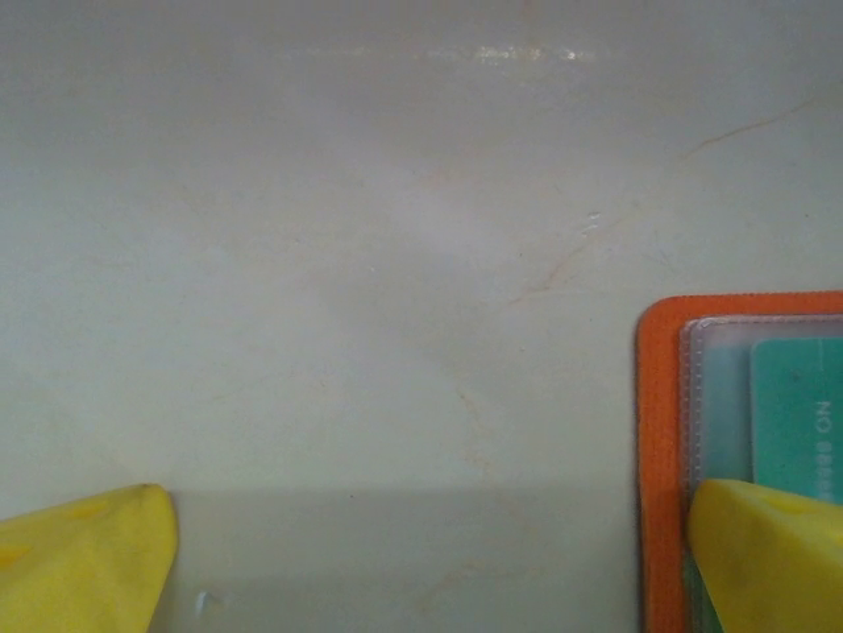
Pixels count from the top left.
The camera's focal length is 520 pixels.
Query: My fingers vs the teal-green credit card: how far apart, left to right?
Result: Right by 6.8 centimetres
Query: if the hand moves 3.2 centimetres straight ahead, does it still fall short of the teal-green credit card
Result: No
Query: Please tell me how far I should go up or down in the tool frame to center on the teal-green credit card.
Result: Up by 2.1 centimetres
